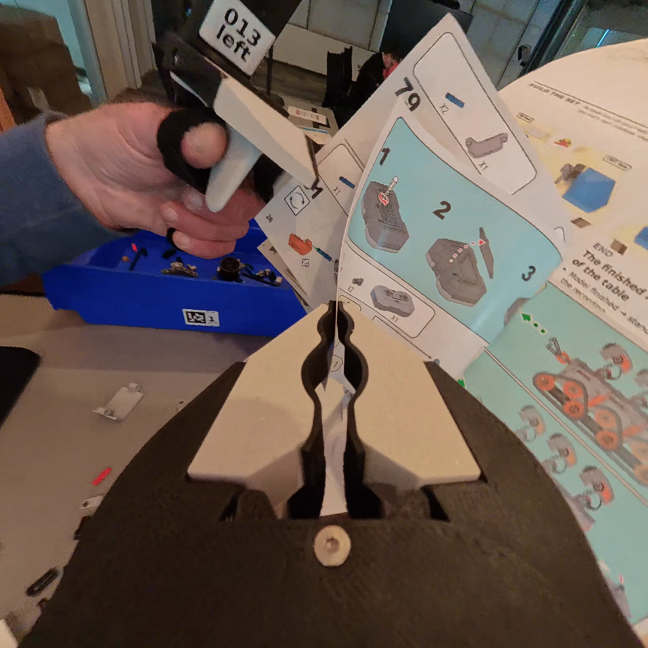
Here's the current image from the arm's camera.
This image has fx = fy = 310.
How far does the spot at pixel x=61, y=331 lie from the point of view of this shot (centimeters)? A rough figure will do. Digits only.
38

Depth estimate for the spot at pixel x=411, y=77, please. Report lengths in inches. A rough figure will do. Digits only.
6

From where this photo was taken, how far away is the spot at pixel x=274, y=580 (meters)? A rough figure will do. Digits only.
0.04

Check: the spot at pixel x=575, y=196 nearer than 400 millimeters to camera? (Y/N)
Y

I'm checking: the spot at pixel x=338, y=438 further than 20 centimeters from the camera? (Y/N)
Y

